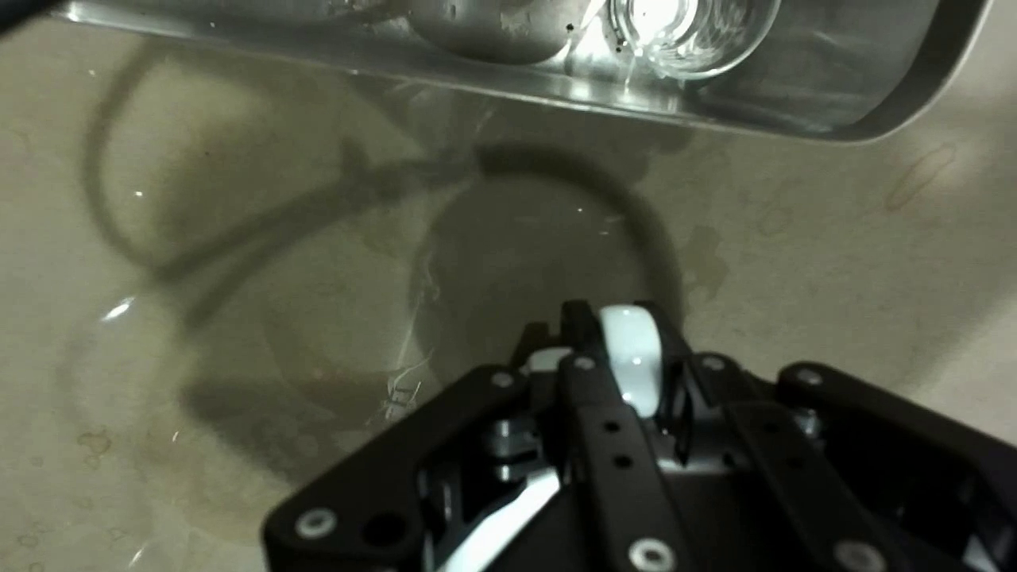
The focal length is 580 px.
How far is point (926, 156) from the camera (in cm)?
18.7
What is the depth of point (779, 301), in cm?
20.3
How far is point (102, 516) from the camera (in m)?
0.229
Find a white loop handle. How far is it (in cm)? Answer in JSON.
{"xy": [633, 362], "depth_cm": 13.9}
